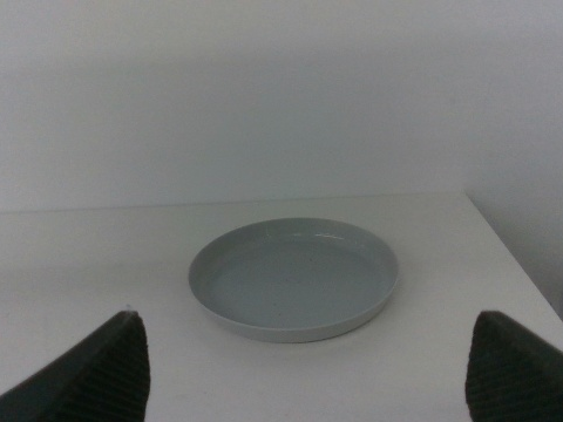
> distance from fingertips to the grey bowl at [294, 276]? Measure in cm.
Approximately 37.6 cm.
